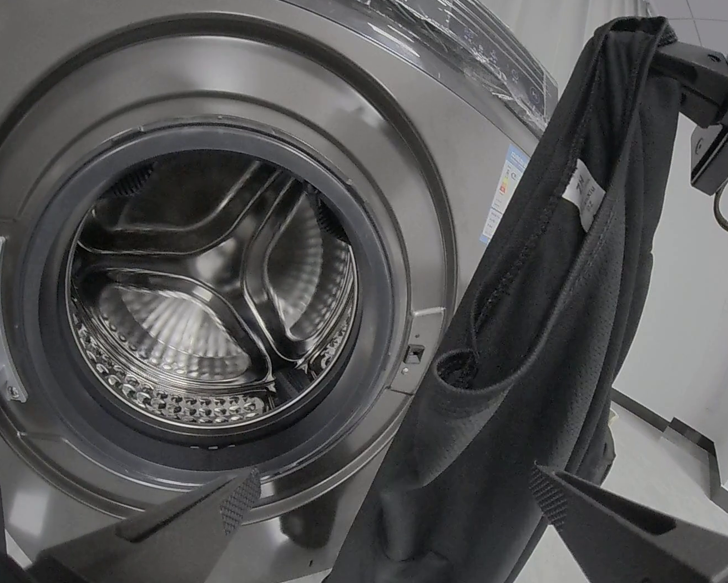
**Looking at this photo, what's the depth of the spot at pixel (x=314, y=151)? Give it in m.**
0.209 m

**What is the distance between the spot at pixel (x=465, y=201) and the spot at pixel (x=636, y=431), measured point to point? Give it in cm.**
221.3 cm

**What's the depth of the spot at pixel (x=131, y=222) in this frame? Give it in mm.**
386 mm

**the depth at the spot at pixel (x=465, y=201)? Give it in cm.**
27.5 cm

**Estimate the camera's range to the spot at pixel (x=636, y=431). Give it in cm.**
127.2 cm

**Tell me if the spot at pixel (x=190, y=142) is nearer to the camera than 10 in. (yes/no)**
yes

